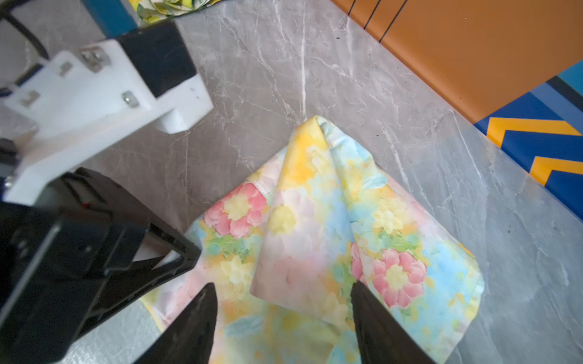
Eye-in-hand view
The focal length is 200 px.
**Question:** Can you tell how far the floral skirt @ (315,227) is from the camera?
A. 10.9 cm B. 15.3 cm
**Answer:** B

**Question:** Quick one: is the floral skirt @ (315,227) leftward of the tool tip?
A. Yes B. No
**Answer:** B

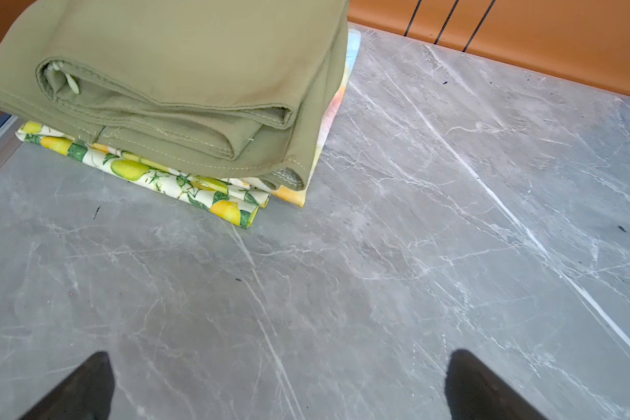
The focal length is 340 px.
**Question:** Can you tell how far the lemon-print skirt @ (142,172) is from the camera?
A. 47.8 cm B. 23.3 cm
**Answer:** B

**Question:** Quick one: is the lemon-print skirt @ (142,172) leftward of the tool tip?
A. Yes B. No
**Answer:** A

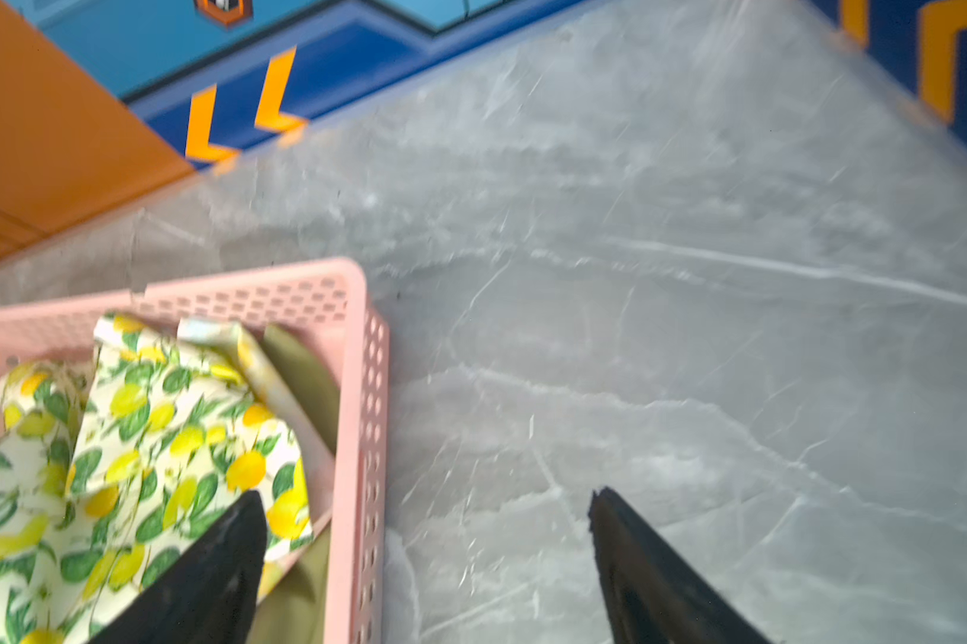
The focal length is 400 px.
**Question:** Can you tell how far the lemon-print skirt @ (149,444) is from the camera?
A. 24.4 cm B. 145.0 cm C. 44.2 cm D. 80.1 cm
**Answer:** A

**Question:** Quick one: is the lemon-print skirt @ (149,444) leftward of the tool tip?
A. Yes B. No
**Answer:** A

